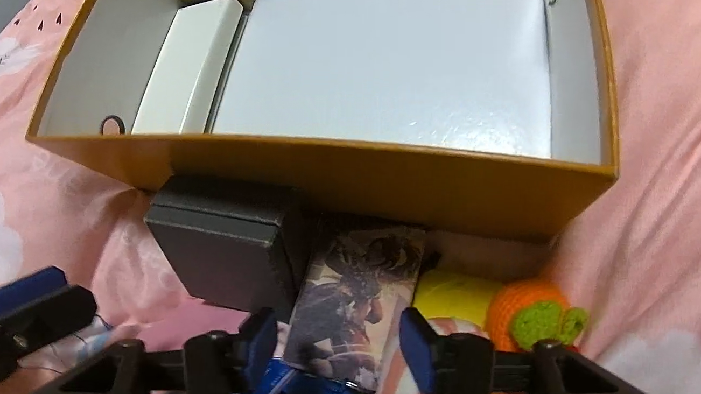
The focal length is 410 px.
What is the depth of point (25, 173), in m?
0.234
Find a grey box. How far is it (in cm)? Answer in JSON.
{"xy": [222, 251], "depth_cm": 18.1}
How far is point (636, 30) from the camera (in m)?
0.154
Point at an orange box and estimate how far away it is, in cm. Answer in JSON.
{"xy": [374, 177], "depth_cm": 14.7}
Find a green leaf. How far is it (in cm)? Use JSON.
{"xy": [534, 311], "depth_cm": 14.9}
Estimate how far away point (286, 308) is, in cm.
20.7
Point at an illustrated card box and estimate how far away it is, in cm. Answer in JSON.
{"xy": [358, 300], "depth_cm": 20.4}
